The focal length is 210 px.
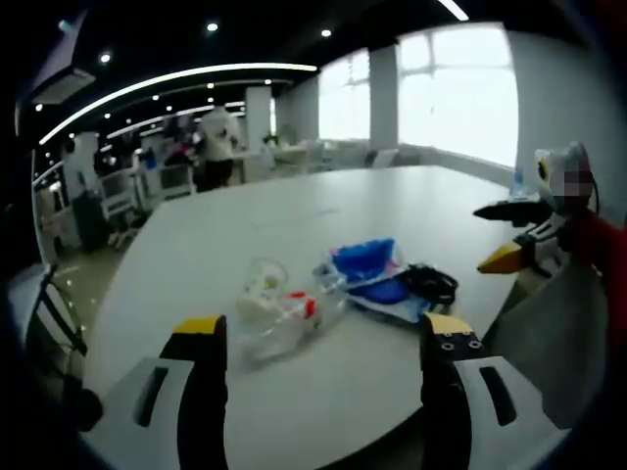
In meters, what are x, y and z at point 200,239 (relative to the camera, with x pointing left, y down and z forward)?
(0.348, 0.028, 0.524)

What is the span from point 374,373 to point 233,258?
0.371 m

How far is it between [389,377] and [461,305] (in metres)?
0.193

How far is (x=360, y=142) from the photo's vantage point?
2636 millimetres

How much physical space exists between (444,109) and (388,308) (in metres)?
2.701

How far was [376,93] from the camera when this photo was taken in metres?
2.762

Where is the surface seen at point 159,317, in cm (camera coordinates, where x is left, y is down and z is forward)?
(28.8, 15.6, 25.9)

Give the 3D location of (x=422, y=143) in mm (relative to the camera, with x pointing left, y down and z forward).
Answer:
(-1366, -1169, 2416)

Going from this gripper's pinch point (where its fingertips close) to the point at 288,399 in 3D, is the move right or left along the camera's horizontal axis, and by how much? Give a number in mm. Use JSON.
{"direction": "left", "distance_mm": 35}

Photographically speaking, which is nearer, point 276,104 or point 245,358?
point 245,358

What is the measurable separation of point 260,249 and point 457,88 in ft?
8.938

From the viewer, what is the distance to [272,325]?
0.790 ft

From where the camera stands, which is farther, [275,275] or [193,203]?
[193,203]

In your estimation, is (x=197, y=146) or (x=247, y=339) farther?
(x=197, y=146)

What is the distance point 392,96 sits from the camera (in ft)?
8.322

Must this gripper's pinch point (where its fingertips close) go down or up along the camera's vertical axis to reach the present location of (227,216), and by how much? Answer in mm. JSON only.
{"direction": "up", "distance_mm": 95}

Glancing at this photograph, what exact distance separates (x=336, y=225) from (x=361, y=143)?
7.913ft

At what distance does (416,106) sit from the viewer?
2.273 meters

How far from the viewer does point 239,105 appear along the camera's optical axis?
16.280 feet

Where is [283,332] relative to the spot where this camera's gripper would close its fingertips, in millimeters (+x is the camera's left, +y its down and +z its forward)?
(45, 76, 107)

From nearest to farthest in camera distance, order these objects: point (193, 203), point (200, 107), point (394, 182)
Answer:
point (193, 203)
point (394, 182)
point (200, 107)

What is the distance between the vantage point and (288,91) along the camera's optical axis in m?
5.304

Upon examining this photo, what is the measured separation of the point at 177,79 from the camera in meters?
2.902

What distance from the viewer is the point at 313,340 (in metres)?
0.257

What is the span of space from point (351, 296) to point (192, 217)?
0.664m

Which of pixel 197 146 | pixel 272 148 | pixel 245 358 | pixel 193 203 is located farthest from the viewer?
pixel 272 148

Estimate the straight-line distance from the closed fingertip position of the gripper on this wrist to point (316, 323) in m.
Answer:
0.154
